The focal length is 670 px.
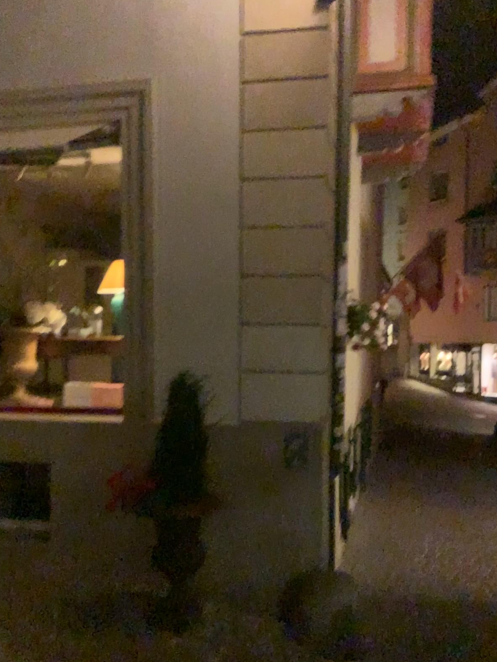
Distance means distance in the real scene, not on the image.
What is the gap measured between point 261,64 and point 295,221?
104cm

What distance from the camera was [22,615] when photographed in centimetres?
383

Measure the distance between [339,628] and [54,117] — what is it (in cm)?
384

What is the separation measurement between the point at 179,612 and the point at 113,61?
362 cm

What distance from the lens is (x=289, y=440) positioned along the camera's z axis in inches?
171

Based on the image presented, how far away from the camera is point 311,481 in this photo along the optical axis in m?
4.31

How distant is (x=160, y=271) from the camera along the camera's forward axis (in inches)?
178

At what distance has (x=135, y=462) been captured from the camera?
15.1 ft

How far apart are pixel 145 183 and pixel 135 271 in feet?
1.96

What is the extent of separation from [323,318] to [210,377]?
0.85 m

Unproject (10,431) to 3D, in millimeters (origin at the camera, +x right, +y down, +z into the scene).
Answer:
(-1684, 708, 4723)

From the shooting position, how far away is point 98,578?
14.4ft

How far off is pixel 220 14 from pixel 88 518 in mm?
3510

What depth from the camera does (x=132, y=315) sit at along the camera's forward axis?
458 centimetres

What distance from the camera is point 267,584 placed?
14.4ft

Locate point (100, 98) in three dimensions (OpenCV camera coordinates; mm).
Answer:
(-1008, -1588, 4623)

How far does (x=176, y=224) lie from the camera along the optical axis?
4.52m

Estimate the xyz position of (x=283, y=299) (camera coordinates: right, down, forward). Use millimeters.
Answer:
(224, -205, 4383)
